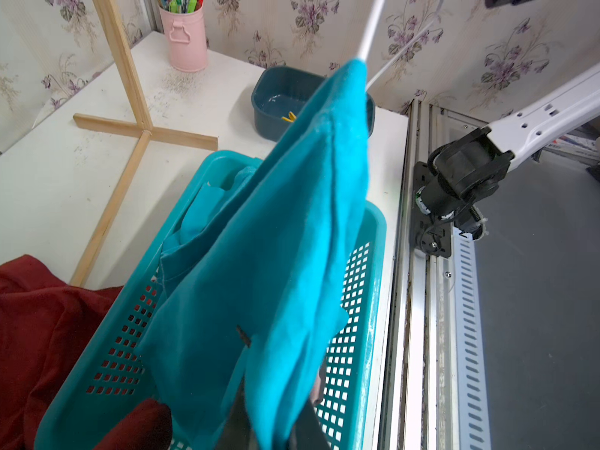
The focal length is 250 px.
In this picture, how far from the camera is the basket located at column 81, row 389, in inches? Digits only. 8.2
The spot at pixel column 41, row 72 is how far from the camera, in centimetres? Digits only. 43.9
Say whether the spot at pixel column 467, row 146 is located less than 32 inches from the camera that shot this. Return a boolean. True
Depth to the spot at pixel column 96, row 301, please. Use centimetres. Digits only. 28.8
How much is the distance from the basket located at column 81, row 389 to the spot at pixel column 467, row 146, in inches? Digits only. 21.3
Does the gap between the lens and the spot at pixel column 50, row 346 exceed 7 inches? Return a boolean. True
